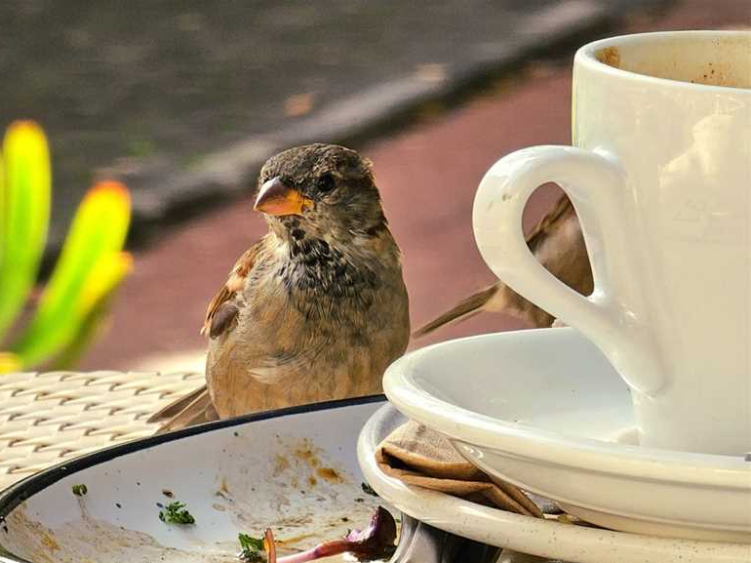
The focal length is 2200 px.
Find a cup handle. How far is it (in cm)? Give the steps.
Position in the image: (600, 241)
Opposite edges: (512, 153), (656, 389)
Apparent size = √((656 − 512)² + (389 − 153)²) = 276 px
Actual size ≈ 6.5 cm
Depth = focal length × actual size ÷ apparent size = 2200 × 6.5 ÷ 276 = 51.8 cm
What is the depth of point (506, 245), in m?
0.507
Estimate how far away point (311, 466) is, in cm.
59.9
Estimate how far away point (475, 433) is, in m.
0.500
